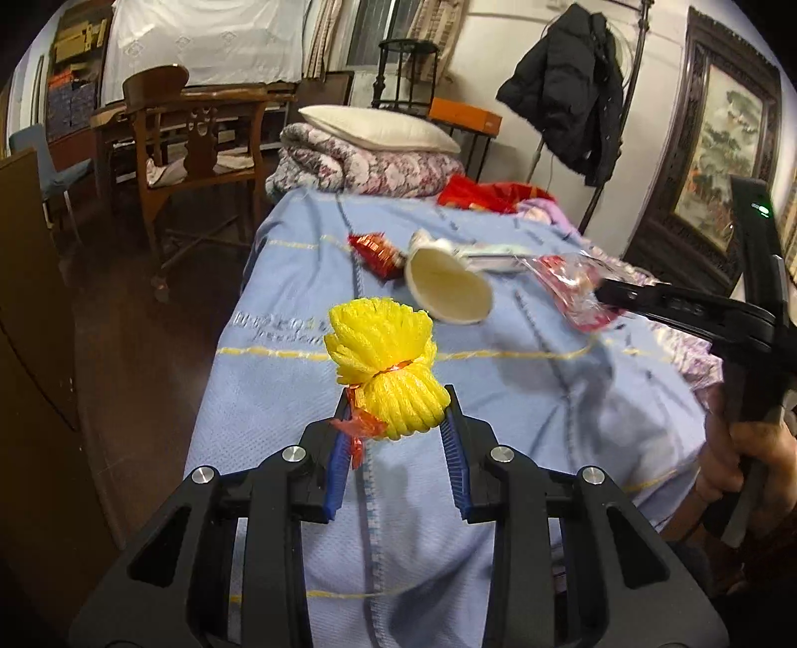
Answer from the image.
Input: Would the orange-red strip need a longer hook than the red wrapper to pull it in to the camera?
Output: No.
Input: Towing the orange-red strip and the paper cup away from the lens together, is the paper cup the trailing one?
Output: No.
